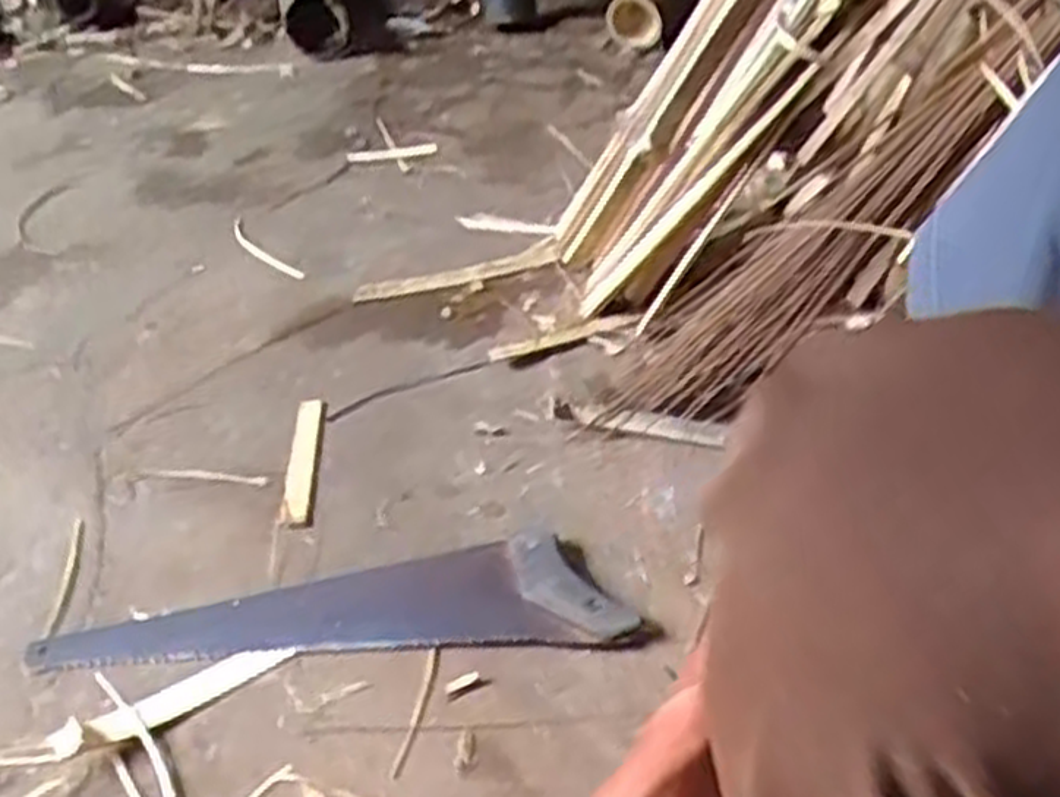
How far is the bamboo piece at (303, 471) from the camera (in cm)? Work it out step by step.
Edge pixels: (312, 399), (294, 527)
True span: about 10.9 cm
Apparent span = sqrt((312 - 294)^2 + (527 - 399)^2) = 129 px
Focal length: about 1120 px
Distance from the camera = focal length * true span / apparent span = 1120 * 10.9 / 129 = 94.6 cm
